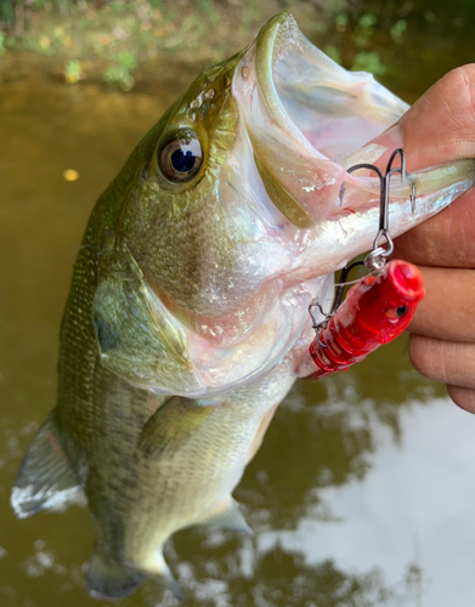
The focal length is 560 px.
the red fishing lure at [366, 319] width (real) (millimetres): 17
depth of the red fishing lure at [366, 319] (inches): 6.3
